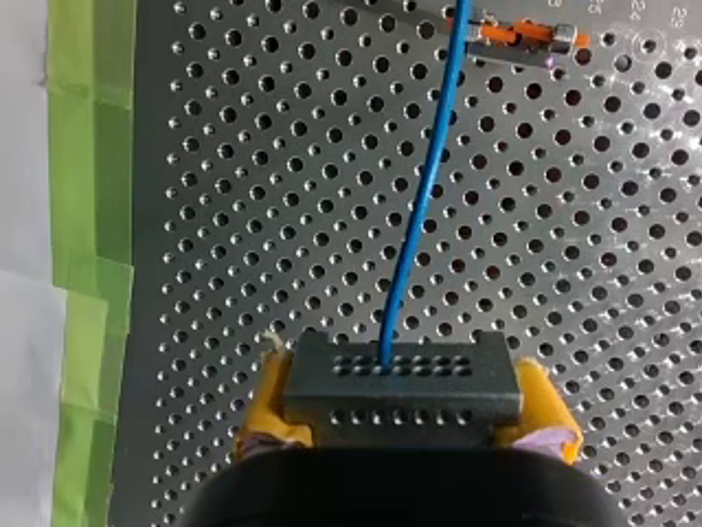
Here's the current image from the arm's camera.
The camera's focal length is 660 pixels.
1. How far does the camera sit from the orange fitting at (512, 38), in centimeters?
About 18.5 centimeters.
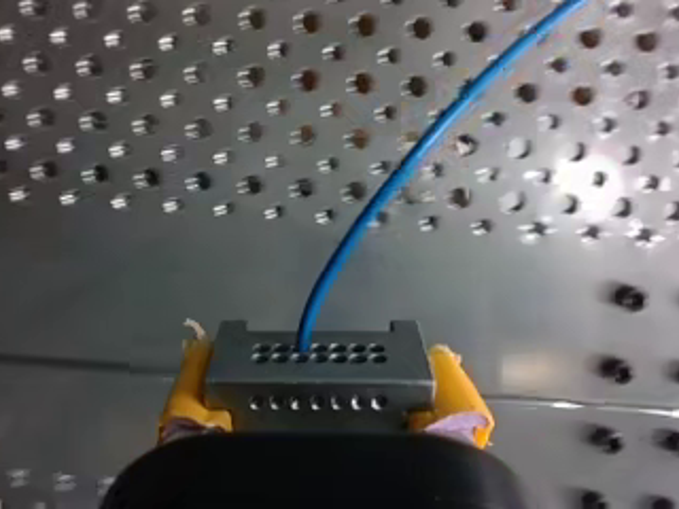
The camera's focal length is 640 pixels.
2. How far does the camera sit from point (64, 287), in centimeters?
About 25.4 centimeters.
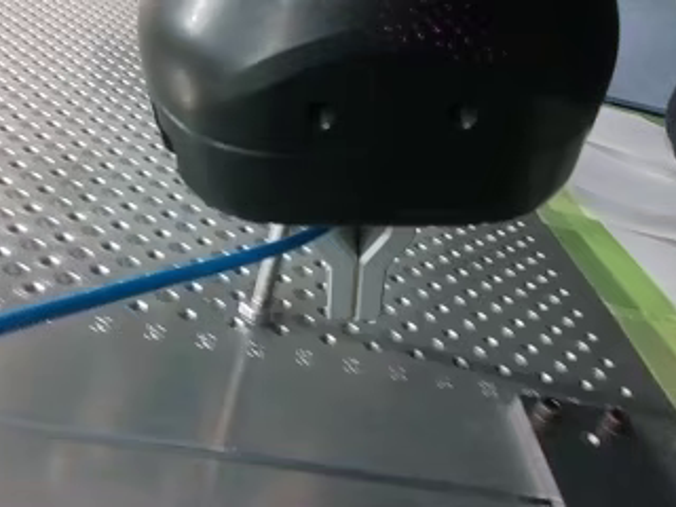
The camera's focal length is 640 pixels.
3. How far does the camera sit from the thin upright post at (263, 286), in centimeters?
About 26.2 centimeters.
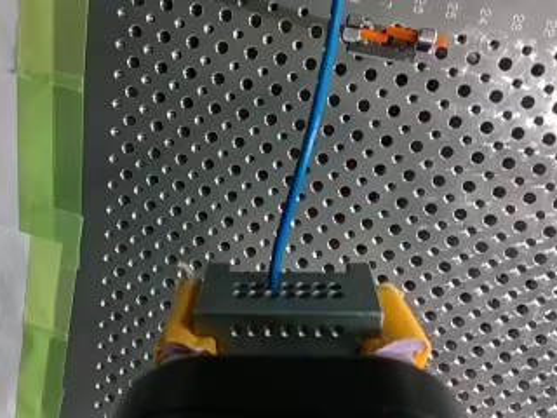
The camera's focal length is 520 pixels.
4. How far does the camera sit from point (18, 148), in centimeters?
About 39.4 centimeters.
